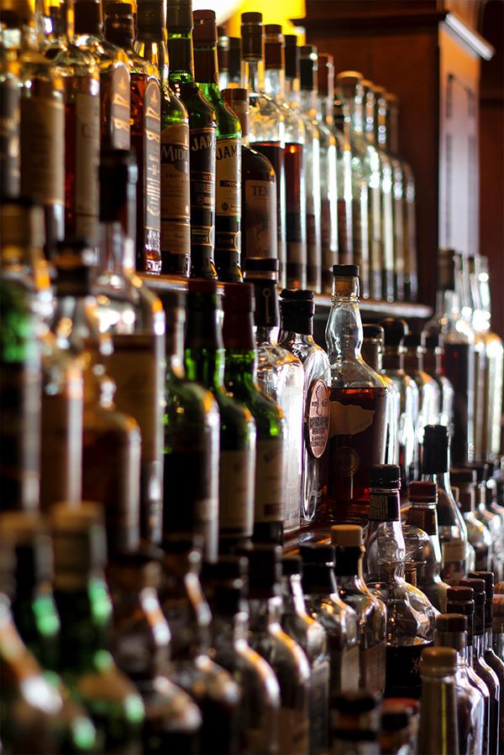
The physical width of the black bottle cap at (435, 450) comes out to 0.03 meters.
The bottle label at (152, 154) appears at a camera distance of 1.66 meters.
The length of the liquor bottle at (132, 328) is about 0.30 meters.
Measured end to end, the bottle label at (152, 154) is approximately 0.14 meters.
